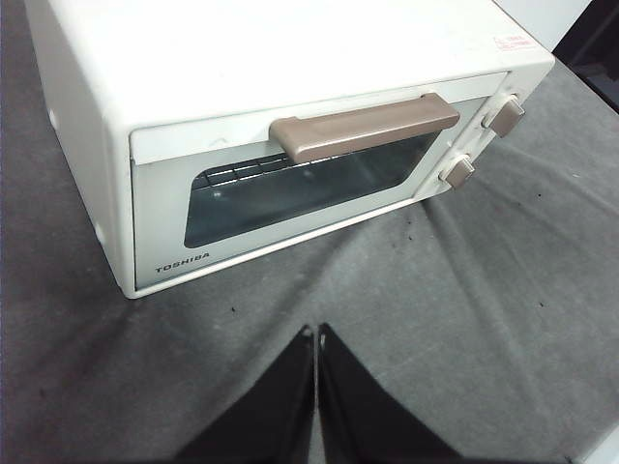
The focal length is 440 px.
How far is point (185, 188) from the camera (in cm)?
25.8
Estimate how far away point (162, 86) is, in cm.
21.1
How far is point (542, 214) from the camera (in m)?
0.590
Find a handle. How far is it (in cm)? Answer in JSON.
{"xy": [330, 135], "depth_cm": 25.0}
